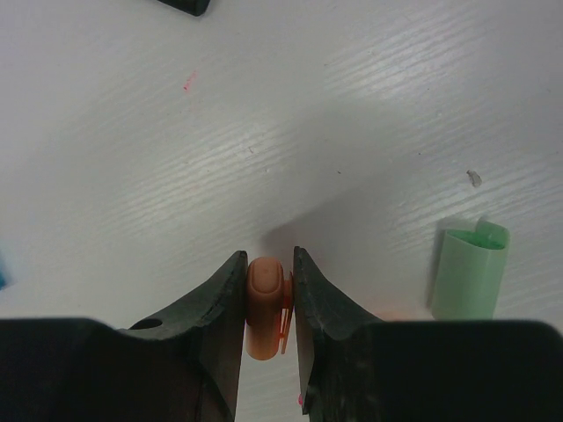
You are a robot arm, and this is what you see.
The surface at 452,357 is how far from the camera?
0.032 m
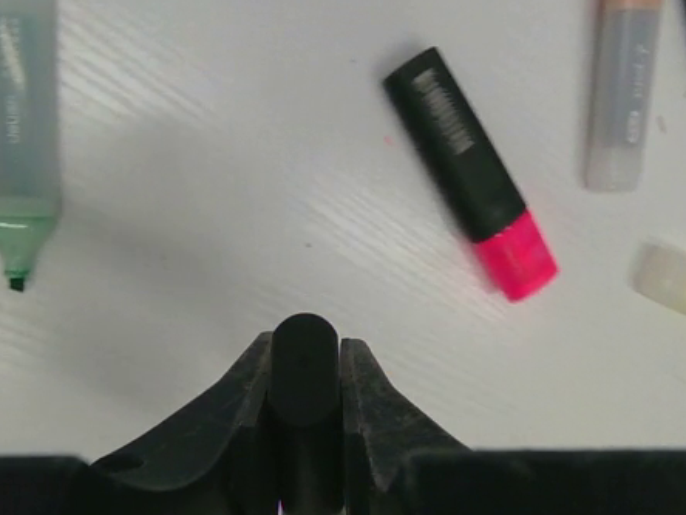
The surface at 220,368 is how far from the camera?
0.226 m
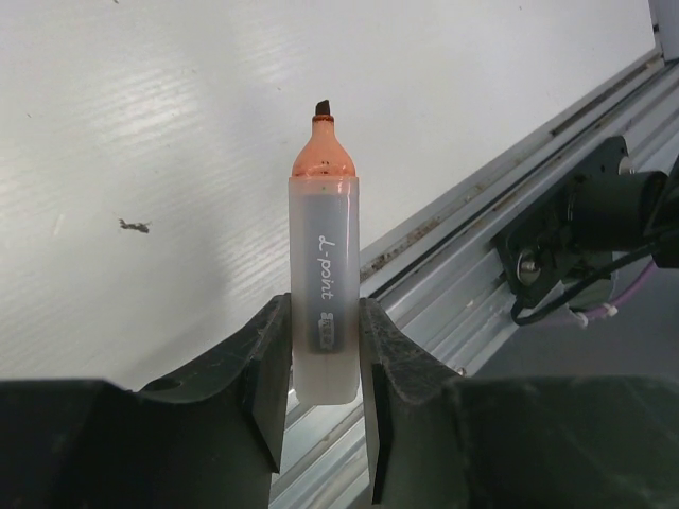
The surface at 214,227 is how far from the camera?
0.201 m
